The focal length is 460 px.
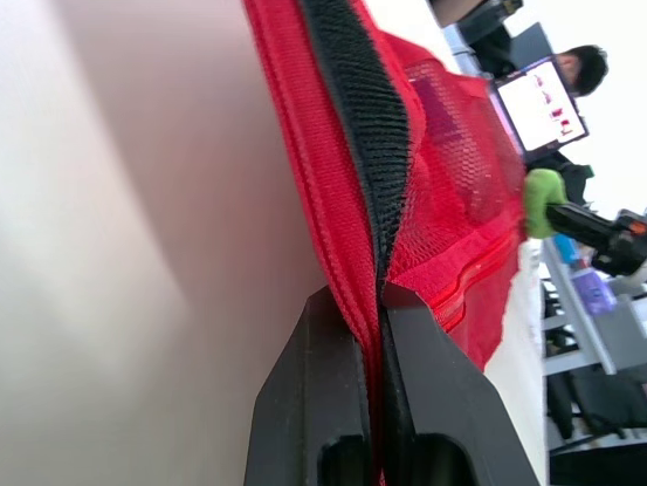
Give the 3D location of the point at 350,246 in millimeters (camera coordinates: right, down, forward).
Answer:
(4, 1, 75)

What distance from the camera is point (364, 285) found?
7.3cm

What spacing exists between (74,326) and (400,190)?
62mm

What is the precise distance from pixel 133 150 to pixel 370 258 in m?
0.059

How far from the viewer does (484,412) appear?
61mm

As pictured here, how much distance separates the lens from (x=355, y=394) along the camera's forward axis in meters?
0.061

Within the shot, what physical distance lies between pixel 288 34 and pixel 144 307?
2.28 inches

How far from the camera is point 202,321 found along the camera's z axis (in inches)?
3.67

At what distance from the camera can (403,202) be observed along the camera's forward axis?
0.281ft

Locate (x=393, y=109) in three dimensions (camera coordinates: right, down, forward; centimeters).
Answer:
(1.4, -2.6, 9.2)

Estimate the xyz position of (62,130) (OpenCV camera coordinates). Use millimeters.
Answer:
(-51, -22, 88)

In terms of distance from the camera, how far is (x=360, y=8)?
0.318 feet

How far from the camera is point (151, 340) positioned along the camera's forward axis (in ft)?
0.276

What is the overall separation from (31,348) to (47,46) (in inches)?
2.41

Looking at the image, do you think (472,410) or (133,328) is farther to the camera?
(133,328)

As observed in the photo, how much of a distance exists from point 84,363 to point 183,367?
0.018 meters

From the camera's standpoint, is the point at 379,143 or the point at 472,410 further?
the point at 379,143

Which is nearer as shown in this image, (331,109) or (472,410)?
(472,410)

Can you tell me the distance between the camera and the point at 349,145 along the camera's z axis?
82 millimetres

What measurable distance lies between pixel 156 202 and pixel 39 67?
1.34 inches

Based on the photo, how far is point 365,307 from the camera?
7.2cm
